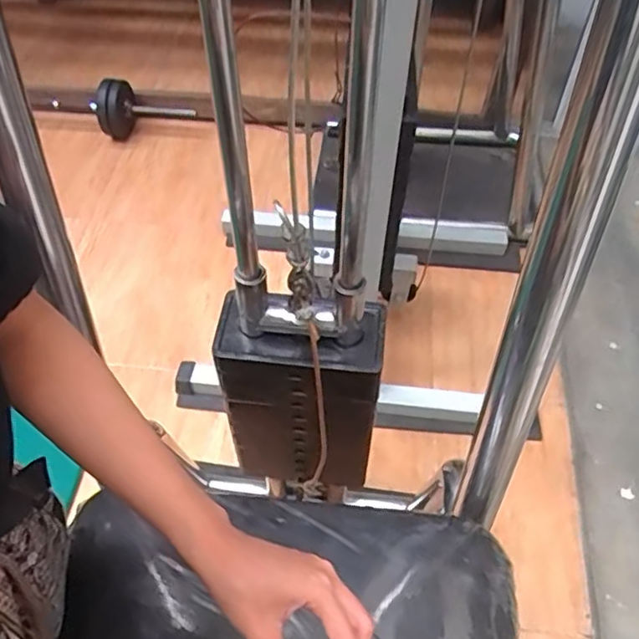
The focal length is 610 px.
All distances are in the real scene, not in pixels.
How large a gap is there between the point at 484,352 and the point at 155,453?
48.55 inches

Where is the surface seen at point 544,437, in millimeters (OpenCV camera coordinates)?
(488, 255, 1326)

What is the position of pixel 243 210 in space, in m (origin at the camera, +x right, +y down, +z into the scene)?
(-0.078, -0.112, 0.628)

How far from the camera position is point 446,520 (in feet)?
2.151

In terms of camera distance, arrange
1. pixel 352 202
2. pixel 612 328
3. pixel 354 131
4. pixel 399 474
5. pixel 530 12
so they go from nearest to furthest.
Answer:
pixel 354 131 < pixel 352 202 < pixel 399 474 < pixel 612 328 < pixel 530 12

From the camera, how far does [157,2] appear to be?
243.7 cm

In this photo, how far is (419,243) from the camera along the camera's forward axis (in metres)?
1.594

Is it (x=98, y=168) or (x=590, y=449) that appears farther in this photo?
(x=98, y=168)

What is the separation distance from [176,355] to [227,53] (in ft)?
3.591

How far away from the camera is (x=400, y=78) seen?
791 mm

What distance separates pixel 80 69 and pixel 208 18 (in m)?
1.980

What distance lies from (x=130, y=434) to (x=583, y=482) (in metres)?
1.108

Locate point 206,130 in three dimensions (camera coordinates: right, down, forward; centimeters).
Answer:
(-35.5, -59.3, 191.3)

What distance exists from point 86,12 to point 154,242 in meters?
1.324

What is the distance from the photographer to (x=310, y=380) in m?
0.770

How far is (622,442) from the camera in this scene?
1.309 meters

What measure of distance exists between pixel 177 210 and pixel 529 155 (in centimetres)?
102.4

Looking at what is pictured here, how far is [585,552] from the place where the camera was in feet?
3.794

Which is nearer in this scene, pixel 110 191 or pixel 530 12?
pixel 530 12

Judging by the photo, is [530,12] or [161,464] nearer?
[161,464]

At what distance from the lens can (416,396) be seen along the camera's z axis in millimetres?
1338

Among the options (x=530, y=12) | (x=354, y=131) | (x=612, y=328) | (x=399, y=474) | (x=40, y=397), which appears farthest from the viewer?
(x=530, y=12)

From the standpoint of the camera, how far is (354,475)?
0.959 meters
